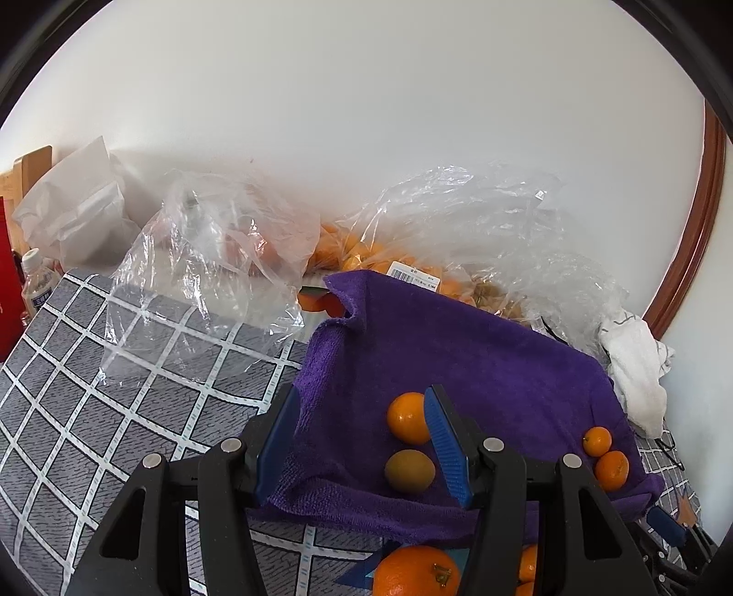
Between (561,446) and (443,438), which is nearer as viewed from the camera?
(443,438)

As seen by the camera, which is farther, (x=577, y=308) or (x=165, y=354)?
(x=577, y=308)

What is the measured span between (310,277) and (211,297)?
12.8 cm

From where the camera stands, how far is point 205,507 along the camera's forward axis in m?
0.048

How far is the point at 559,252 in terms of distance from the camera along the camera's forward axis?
32.9 centimetres

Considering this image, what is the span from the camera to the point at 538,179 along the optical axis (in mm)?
232

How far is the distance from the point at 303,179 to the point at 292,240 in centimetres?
14.9

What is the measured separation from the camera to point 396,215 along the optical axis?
1.037 ft

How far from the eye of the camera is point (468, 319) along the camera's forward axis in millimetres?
269

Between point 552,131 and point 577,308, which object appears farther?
point 577,308

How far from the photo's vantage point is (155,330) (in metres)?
0.172

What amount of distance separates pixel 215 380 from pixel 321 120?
32.8 centimetres

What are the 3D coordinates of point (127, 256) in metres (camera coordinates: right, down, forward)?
(-0.201, -0.052, 0.174)

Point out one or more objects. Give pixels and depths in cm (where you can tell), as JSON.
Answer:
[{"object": "stem", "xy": [441, 575]}, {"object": "rumpled purple towel", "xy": [481, 367], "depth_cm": 25.2}, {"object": "duller olive-yellow fruit", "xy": [409, 471], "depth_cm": 13.3}, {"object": "small round orange tangerine", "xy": [407, 416], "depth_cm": 15.9}]

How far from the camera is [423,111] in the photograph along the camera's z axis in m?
0.282

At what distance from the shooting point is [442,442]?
0.288 feet

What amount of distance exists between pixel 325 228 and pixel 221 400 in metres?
0.241

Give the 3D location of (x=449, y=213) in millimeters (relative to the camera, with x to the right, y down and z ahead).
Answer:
(107, -129, 319)
